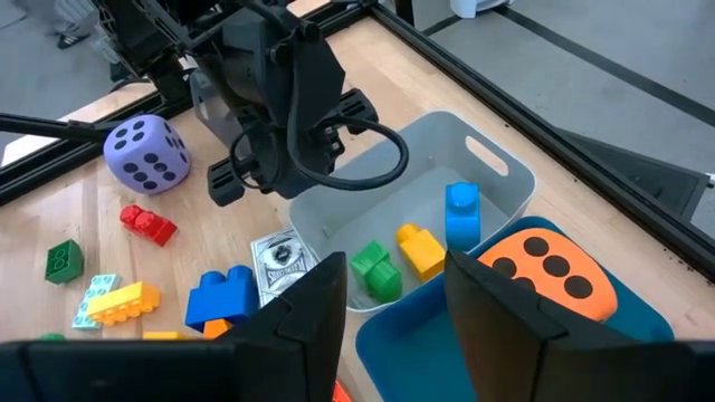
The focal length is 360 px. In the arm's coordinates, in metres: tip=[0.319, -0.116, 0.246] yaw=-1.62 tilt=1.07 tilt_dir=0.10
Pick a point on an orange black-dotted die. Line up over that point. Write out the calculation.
Orange black-dotted die: at (549, 268)
Going straight down, the gripper lands: below the image
Error right in the image ≈ 0.087 m
Error up in the image ≈ 0.070 m
Image right, in the arm's axes = (cos(yaw), sin(yaw)) = (cos(-1.62), sin(-1.62)) = (-0.049, -0.999)
Image up, in the arm's axes = (-sin(yaw), cos(yaw)) = (0.999, -0.049)
Move = error right · image right + error up · image up = 0.087 · (-0.049, -0.999) + 0.070 · (0.999, -0.049) = (0.066, -0.090) m
Target = tip + move = (0.319, -0.116) + (0.066, -0.090) = (0.385, -0.206) m
Distance to move = √(0.066² + (-0.090)²) = 0.112 m
Lined up before moving (within 0.02 m)? 0.112 ≥ 0.02, so no
